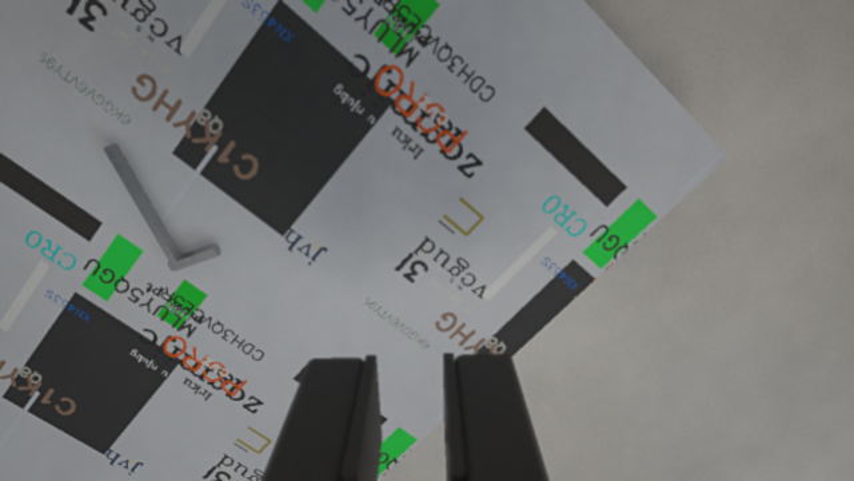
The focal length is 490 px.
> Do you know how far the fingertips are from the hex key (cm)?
Straight-line range from the fingertips to the hex key: 8.4 centimetres.
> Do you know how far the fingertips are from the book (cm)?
Straight-line range from the fingertips to the book: 5.9 centimetres.
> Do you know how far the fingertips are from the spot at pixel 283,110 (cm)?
Straight-line range from the fingertips to the spot at pixel 283,110: 7.6 centimetres.
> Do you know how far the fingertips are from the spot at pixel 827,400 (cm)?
Straight-line range from the fingertips to the spot at pixel 827,400: 18.6 centimetres.
